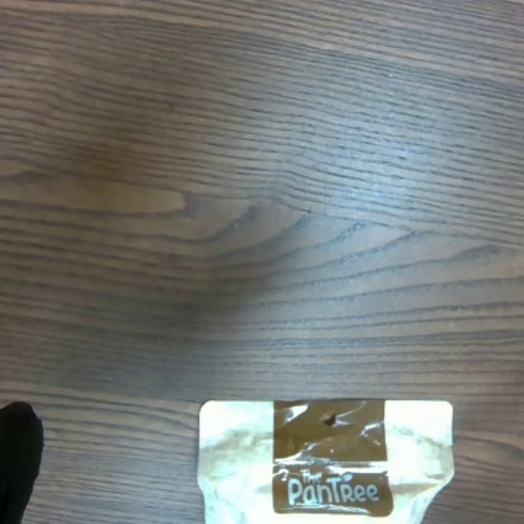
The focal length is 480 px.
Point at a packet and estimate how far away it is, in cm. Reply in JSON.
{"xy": [306, 460], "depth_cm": 28.0}
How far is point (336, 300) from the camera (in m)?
0.280
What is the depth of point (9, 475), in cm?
8.5
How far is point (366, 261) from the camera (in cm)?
27.7
